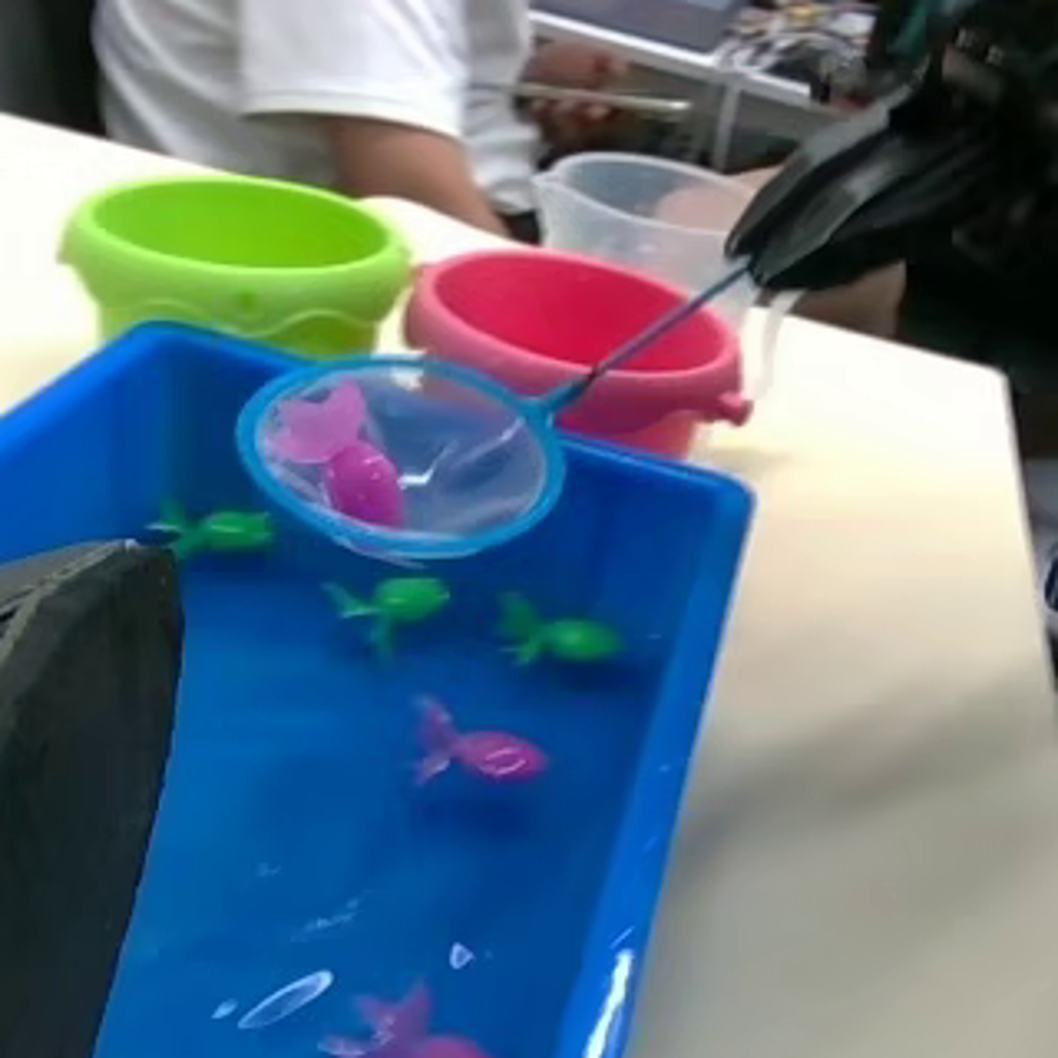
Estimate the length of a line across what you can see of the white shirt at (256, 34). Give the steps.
True size ≈ 35.6 cm
Edge pixels: (100, 34), (527, 34)
Size in pixels = 527 - 100 = 427 px
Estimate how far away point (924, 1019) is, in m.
0.33
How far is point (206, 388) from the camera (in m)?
0.39
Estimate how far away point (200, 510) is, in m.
0.42
